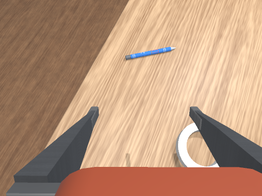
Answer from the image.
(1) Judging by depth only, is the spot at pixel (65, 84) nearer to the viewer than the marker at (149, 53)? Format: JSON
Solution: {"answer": false}
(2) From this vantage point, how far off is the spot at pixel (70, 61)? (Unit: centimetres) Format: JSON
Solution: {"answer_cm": 157.7}
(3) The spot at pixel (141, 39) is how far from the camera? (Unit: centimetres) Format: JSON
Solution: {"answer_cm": 53.9}
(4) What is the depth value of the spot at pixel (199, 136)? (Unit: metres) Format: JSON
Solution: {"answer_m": 0.446}
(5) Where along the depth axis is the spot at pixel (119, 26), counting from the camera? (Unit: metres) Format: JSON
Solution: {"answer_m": 0.554}
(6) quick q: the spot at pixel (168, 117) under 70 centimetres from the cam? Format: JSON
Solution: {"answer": true}
